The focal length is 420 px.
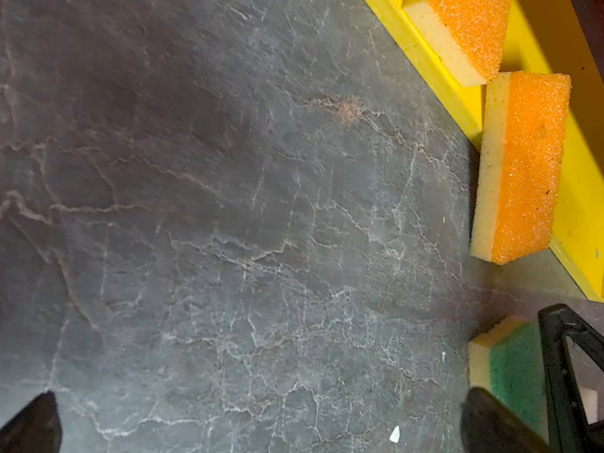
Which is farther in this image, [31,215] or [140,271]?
[140,271]

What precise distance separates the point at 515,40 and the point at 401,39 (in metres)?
0.131

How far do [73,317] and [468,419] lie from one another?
110mm

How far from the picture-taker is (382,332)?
0.239 m

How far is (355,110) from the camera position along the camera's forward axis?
0.213 meters

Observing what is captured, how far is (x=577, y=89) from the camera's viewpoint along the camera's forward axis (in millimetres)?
416

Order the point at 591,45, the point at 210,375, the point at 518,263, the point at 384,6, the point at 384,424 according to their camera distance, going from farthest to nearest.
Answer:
the point at 591,45 > the point at 518,263 > the point at 384,424 > the point at 384,6 > the point at 210,375

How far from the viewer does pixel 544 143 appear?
0.304 m

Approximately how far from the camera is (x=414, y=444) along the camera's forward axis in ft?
0.873

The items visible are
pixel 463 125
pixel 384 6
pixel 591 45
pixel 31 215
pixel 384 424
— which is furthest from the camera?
pixel 591 45

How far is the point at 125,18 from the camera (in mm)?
128

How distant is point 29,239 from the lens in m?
0.115

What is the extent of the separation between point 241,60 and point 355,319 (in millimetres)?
131

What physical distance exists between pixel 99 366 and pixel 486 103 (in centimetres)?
26.4

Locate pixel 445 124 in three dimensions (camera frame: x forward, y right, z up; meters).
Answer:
(0.275, 0.091, 0.063)

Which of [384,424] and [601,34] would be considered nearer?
[384,424]

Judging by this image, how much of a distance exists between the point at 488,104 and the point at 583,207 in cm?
22.4

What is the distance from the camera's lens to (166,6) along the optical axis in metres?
0.138

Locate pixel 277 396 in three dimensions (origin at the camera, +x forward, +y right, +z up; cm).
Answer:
(18.8, -1.2, -6.7)

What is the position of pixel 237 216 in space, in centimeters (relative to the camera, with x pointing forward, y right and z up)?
(16.6, -2.6, 0.4)

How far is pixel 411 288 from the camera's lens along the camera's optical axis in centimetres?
25.6

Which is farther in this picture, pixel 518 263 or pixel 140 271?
pixel 518 263

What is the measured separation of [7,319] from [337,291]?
5.48 inches
